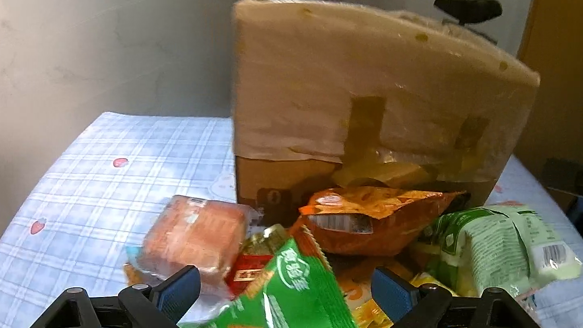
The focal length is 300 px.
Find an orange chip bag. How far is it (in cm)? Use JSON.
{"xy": [354, 219], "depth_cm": 22.3}
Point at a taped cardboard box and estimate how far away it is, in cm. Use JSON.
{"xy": [347, 94], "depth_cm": 22.9}
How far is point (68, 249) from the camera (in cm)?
27.7
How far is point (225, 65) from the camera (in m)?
1.340
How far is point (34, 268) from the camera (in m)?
0.249
